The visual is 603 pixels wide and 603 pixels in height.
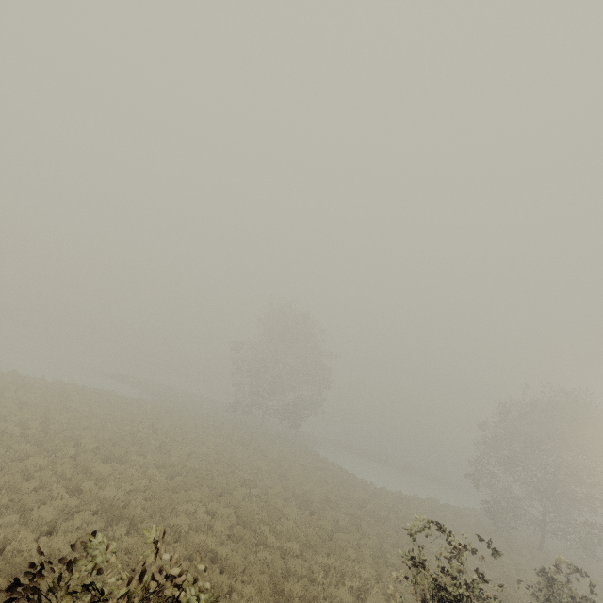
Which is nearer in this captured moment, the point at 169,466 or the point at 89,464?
the point at 89,464

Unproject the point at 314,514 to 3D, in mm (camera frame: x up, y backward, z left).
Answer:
(-12022, -16984, -717)

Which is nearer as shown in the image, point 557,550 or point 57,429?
point 57,429

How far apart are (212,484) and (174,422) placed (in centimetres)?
1285

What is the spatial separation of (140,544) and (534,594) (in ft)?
40.5

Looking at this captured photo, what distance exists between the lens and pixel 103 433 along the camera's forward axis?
52.9 feet

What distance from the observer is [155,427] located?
2084 centimetres

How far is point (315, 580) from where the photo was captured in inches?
389

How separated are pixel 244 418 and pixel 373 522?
3104 cm

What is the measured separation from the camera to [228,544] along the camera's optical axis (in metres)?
10.4

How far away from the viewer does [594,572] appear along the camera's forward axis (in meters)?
26.0

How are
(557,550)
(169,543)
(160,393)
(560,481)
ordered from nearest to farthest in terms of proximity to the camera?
(169,543) < (560,481) < (557,550) < (160,393)

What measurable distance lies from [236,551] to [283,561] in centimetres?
169

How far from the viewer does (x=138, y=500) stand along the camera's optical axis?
10.8 m

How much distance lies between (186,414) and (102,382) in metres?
12.7

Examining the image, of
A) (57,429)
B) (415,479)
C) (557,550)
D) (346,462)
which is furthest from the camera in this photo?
(415,479)

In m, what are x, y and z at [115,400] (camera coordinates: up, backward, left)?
(-8.23, -24.97, 15.41)

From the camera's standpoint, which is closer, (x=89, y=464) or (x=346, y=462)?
(x=89, y=464)

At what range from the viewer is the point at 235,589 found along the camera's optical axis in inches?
328
